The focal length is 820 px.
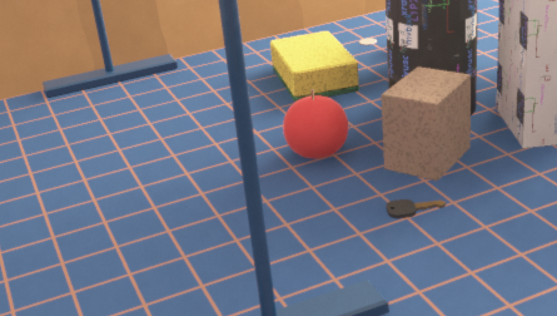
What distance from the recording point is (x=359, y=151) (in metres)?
0.772

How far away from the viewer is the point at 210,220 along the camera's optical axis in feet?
2.257

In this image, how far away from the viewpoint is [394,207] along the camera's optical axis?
0.670 meters

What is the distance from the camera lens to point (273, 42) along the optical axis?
961mm

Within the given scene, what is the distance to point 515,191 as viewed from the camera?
0.680 meters

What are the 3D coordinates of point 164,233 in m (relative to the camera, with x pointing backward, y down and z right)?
(-0.676, 0.062, -0.094)

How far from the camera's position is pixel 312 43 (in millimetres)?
944

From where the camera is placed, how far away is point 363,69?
0.953 meters

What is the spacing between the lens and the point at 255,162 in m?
0.481

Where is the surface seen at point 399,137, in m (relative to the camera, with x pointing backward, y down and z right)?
(-0.710, -0.018, 0.105)

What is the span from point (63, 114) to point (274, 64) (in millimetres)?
248

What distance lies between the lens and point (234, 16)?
439 mm

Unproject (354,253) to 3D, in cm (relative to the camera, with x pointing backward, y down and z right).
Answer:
(-62.3, 7.3, 5.8)
